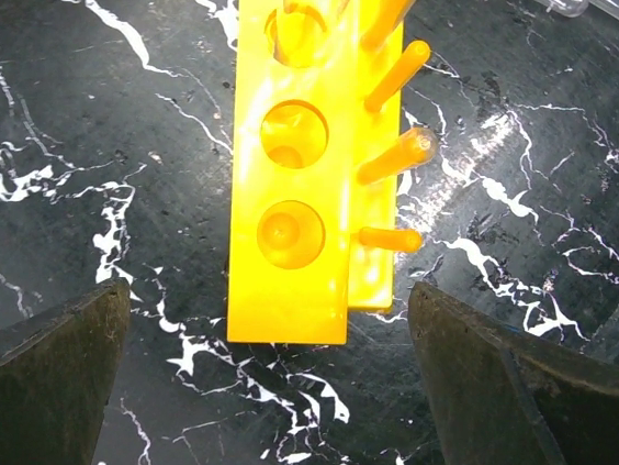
1. What's the range from the camera to the yellow rack at column 290, row 163?
~15.4 centimetres
2. Estimate the distance from the camera to the surface at column 24, row 351.
~8.5 centimetres
3. Tell me the distance between the camera and the surface at column 263, row 408.
~24.1 centimetres
4. How far is the surface at column 87, row 283 from me, looking through this camera?
~23.1 centimetres
5. Based on this photo, what's the distance between the surface at column 87, row 283 and the yellow rack at column 290, row 163?
~13.9 centimetres
6. How far from the camera would you say the surface at column 223, row 377 is?
~23.9 centimetres
